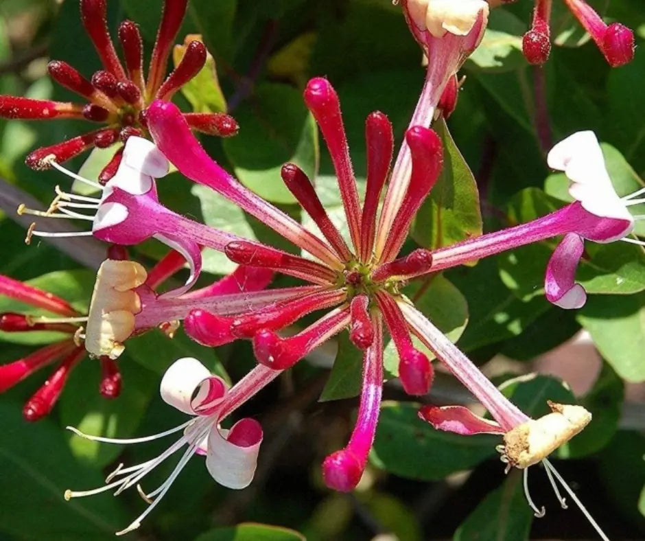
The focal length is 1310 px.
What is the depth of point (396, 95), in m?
0.22
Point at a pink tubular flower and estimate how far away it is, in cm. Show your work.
Location: (506, 418)
Edges: (401, 309), (607, 539)
Size in pixels = sqrt((607 - 401)**2 + (539 - 309)**2) = 309 px
Real size ~ 3.8 cm
Distance from the camera = focal length * real size / size in pixels = 1310 * 3.8 / 309 = 16.1 cm
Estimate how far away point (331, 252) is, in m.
0.17
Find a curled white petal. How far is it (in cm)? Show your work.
Location: (588, 175)
Edges: (565, 139), (630, 222)
Size in pixels = sqrt((630 - 565)**2 + (222 - 139)**2) = 105 px
Real size ~ 1.3 cm
Distance from the camera = focal length * real size / size in pixels = 1310 * 1.3 / 105 = 16.2 cm
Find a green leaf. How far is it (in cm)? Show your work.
Location: (449, 201)
Edges: (443, 245), (444, 121)
Size in pixels = sqrt((444 - 443)**2 + (245 - 121)**2) = 124 px
Real size ~ 1.7 cm
Distance from the camera = focal length * real size / size in pixels = 1310 * 1.7 / 124 = 18.0 cm
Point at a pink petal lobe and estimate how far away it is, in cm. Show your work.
Location: (458, 420)
Edges: (418, 412), (503, 430)
Size in pixels = sqrt((503 - 418)**2 + (430 - 412)**2) = 87 px
Real size ~ 1.1 cm
Distance from the camera = focal length * real size / size in pixels = 1310 * 1.1 / 87 = 16.6 cm
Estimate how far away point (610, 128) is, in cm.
21.5
